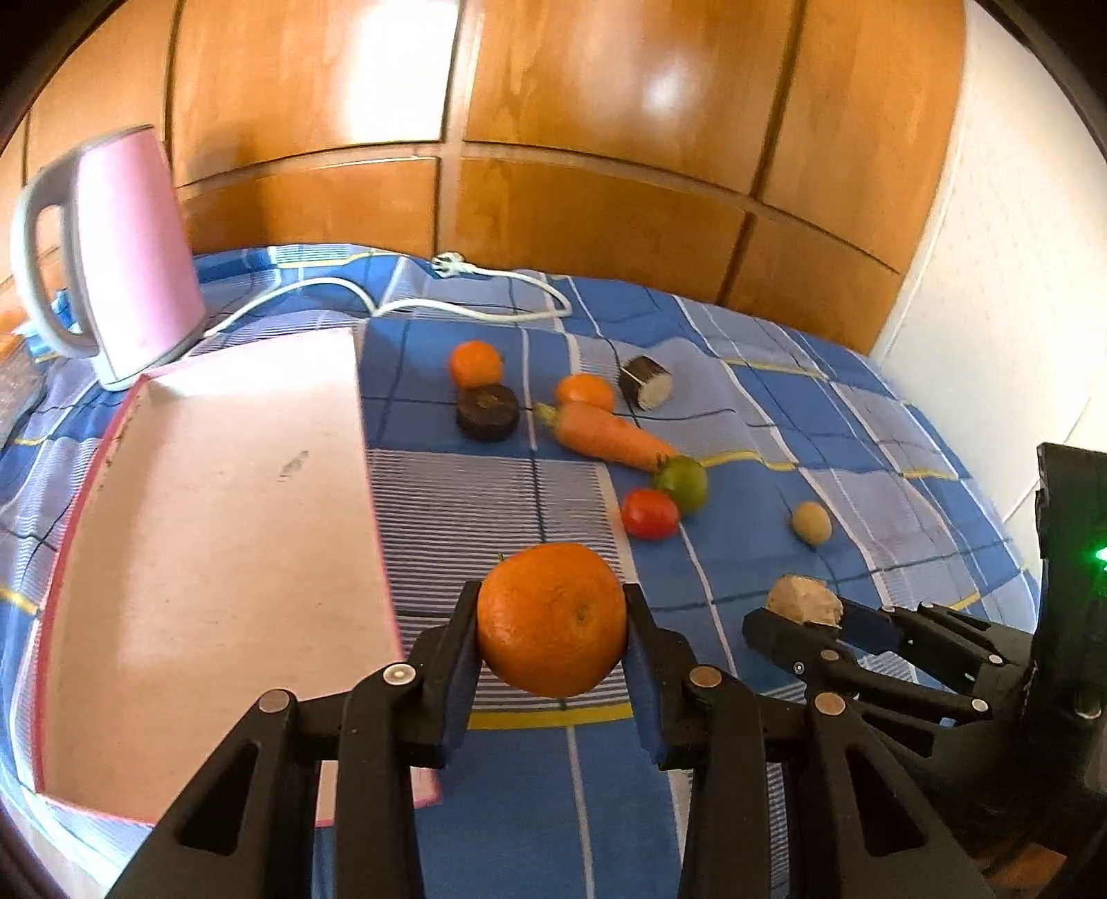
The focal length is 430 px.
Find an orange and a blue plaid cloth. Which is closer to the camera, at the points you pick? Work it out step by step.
Orange: pixel (551, 610), depth ≈ 9.5 cm
Blue plaid cloth: pixel (555, 803), depth ≈ 12.1 cm
Comparison: 9.5 < 12.1
Answer: orange
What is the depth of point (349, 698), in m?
0.068
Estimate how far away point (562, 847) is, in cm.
10.8
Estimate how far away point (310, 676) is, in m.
0.135
